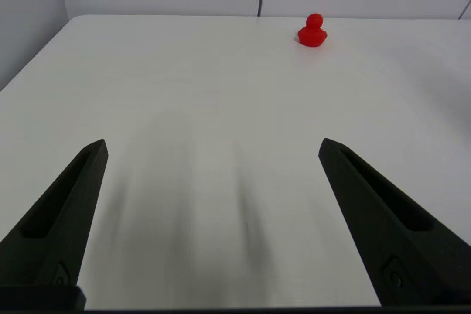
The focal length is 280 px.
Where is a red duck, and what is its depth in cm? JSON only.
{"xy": [311, 32], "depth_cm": 45.4}
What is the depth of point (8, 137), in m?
0.295
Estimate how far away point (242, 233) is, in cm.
21.5
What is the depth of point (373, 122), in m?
0.316
